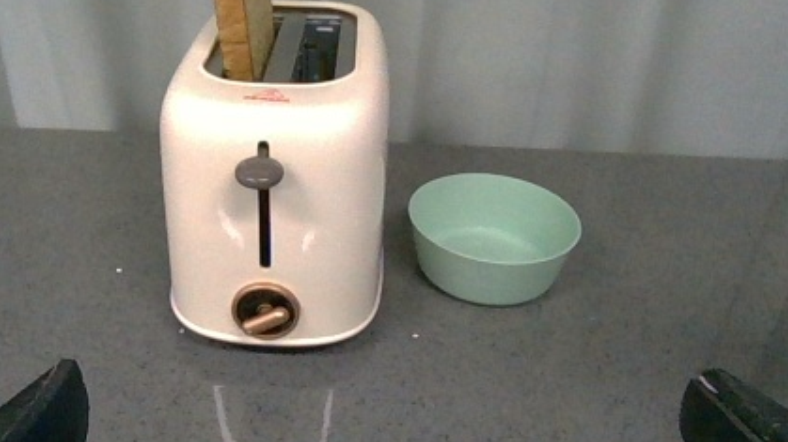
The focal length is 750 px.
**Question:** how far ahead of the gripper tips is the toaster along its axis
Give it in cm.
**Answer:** 27.0 centimeters.

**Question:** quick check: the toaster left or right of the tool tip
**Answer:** Left.

